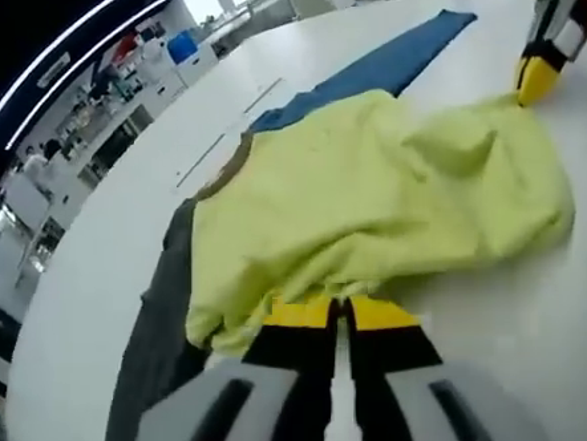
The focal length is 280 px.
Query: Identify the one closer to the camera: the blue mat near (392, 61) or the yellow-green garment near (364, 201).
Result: The yellow-green garment
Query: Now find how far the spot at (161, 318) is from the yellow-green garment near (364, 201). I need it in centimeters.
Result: 23.3 centimeters
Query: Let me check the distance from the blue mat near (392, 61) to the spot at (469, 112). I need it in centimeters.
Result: 18.3 centimeters
